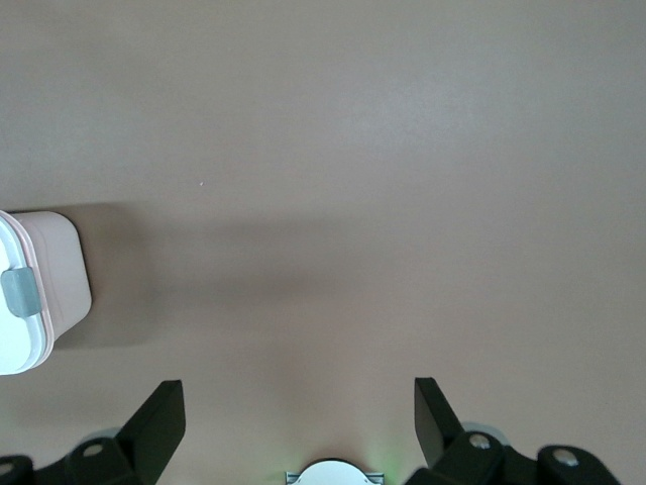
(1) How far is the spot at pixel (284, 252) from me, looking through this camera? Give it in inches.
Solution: 25.4 inches
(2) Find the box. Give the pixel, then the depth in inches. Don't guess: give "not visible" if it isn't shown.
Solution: (31, 303), 20.1 inches
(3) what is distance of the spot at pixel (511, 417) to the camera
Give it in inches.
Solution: 27.0 inches
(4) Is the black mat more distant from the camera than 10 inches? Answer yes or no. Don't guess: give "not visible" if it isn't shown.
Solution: not visible
